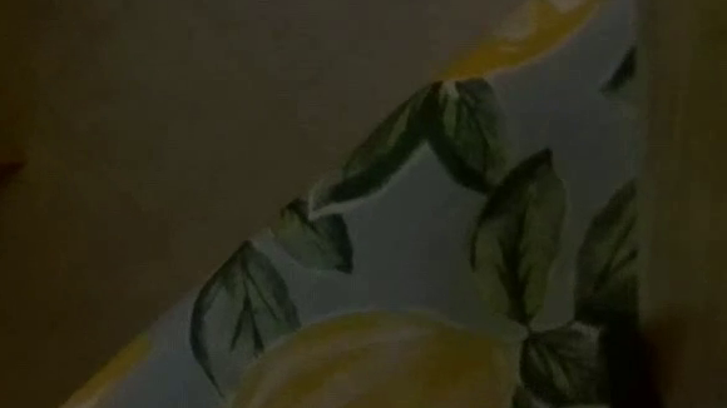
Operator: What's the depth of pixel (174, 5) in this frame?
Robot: 119.6 cm.
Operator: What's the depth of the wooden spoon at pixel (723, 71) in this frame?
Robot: 12.4 cm.
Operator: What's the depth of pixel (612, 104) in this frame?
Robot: 23.1 cm.
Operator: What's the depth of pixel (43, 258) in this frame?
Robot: 126.3 cm.
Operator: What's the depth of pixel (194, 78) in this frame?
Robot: 118.2 cm.
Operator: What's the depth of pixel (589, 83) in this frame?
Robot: 23.3 cm.
